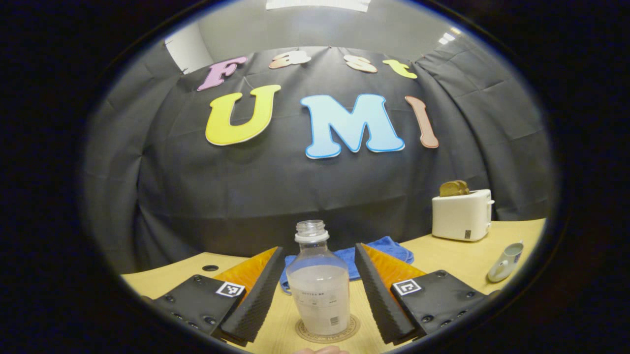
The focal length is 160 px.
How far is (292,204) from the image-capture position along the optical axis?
49.0cm

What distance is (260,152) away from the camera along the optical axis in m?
0.516

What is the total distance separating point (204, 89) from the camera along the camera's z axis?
59.3 cm

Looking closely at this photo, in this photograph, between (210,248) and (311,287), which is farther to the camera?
(210,248)

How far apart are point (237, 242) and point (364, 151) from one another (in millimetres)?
584

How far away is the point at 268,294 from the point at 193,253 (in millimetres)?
688

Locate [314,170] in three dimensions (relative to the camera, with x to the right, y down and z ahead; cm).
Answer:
(-0.6, -3.3, 51.0)

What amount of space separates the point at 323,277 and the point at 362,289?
23.8 cm

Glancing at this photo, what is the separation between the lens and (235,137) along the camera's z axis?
20.66 inches

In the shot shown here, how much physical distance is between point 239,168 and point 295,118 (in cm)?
29.4

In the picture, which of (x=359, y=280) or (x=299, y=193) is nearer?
(x=359, y=280)

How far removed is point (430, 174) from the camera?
0.534m

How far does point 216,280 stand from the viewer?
0.209ft

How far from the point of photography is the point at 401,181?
1.693ft

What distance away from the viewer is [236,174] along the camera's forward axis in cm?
49.9

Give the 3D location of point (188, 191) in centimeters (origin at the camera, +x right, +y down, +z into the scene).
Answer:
(-50.9, 5.6, 47.4)

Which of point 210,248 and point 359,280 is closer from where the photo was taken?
point 359,280

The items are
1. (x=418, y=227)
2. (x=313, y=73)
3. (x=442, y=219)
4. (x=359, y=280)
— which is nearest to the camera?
(x=359, y=280)

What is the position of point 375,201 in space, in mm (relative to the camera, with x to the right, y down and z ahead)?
(199, 85, 498)

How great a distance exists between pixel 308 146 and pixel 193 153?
485 mm

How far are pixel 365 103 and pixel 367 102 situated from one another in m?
0.017

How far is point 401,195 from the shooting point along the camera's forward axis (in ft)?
1.664

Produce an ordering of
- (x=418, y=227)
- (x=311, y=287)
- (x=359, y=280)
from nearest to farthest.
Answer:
(x=311, y=287)
(x=359, y=280)
(x=418, y=227)
